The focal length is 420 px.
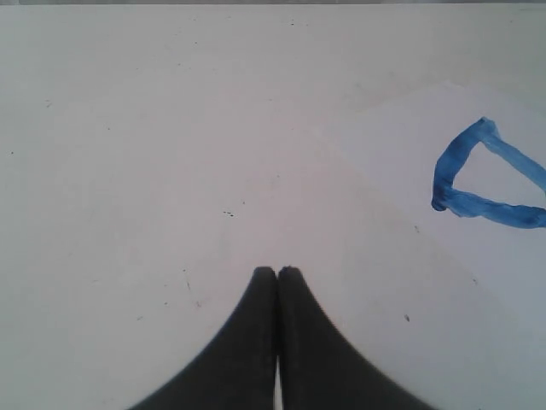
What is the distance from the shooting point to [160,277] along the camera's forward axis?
278mm

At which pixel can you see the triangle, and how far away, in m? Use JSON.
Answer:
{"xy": [486, 208], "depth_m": 0.323}

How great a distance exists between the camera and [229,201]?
1.076ft

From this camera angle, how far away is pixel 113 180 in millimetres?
345

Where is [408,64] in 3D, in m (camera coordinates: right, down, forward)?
(0.160, -0.142, 0.494)

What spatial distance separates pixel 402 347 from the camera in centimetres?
24.7

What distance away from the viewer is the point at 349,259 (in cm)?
28.9

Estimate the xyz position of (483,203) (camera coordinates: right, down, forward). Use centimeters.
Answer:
(16.3, 1.4, 32.7)

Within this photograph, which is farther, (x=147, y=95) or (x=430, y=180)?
(x=147, y=95)

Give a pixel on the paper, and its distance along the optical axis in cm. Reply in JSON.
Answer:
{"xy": [496, 254], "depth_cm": 29.3}

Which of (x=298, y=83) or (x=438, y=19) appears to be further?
(x=438, y=19)

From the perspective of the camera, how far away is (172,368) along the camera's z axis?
0.777 ft

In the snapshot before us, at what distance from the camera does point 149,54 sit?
0.52 m

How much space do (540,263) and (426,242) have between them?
7.4cm

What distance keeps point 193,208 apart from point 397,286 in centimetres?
15.7

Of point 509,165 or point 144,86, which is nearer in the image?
point 509,165

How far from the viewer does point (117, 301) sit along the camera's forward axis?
266mm

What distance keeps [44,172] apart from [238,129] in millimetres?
170

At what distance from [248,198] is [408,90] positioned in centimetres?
23.0
